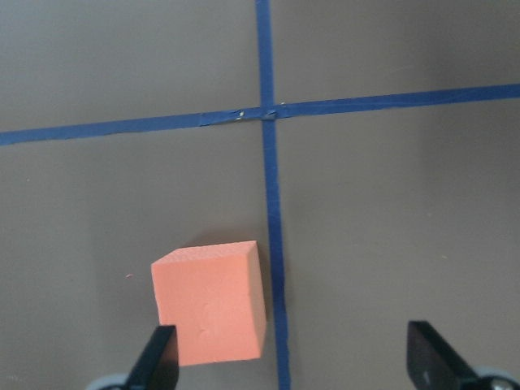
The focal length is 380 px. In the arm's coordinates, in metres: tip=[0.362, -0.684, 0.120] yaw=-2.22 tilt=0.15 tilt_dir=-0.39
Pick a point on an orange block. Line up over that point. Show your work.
Orange block: pixel (206, 286)
Spot straight below the gripper: (286, 281)
Error right in the image ≈ -0.046 m
Error up in the image ≈ 0.010 m
Image right, in the arm's axes = (cos(yaw), sin(yaw)) = (cos(-2.22), sin(-2.22)) = (-0.605, -0.797)
Image up, in the arm's axes = (-sin(yaw), cos(yaw)) = (0.797, -0.605)
Move = error right * image right + error up * image up = -0.046 * (-0.605, -0.797) + 0.010 * (0.797, -0.605) = (0.036, 0.031) m
Goal = tip + move = (0.362, -0.684) + (0.036, 0.031) = (0.398, -0.653) m
Length of the move = sqrt(0.036^2 + 0.031^2) = 0.048 m
Lined up already (within 0.02 m)? 0.048 >= 0.02, so no
